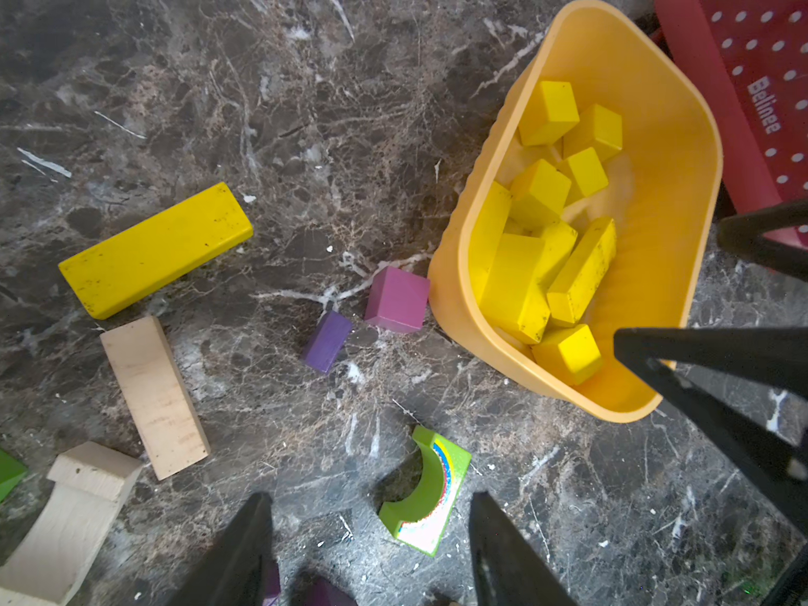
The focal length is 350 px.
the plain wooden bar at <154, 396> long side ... 0.075 m
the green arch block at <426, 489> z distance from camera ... 0.217 m
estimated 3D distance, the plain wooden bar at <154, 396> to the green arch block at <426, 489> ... 0.162 m
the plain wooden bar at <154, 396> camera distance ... 0.178 m
